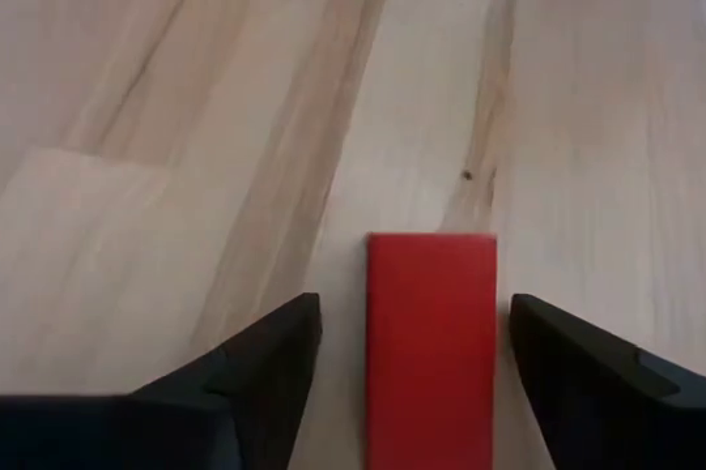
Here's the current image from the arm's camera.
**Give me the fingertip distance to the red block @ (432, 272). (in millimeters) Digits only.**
17

